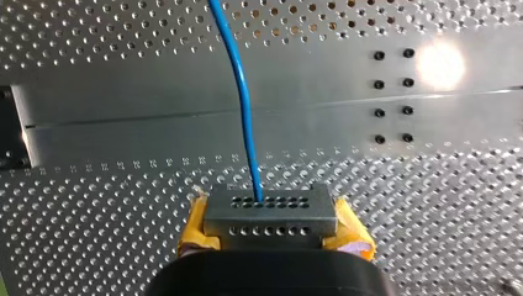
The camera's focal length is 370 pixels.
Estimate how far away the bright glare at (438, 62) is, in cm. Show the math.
True size ≈ 5.5 cm
Opposite edges: (423, 48), (459, 83)
Size in pixels = √((459 − 423)² + (83 − 48)²) = 50 px
Depth = focal length × true size / size in pixels = 370 × 5.5 / 50 = 40.7 cm
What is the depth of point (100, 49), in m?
0.416
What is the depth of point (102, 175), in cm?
45.5
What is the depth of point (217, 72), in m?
0.413
